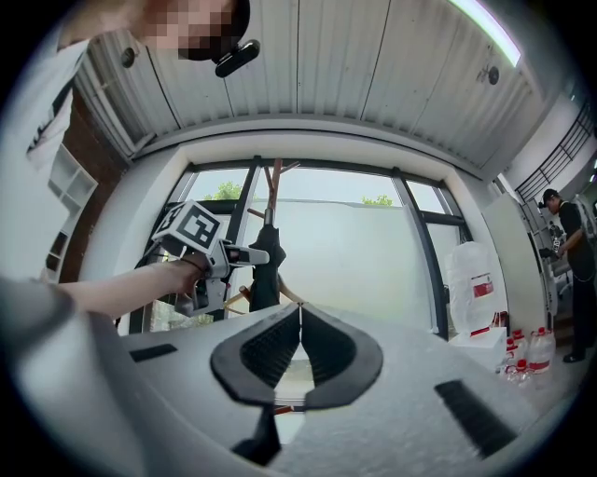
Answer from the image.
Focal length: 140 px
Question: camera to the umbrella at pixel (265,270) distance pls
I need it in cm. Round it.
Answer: Around 31 centimeters

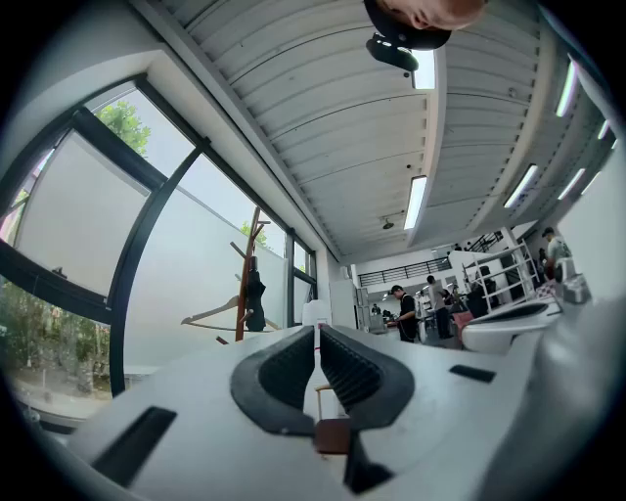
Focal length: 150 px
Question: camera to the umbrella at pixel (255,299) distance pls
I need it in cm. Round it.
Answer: Around 55 centimeters

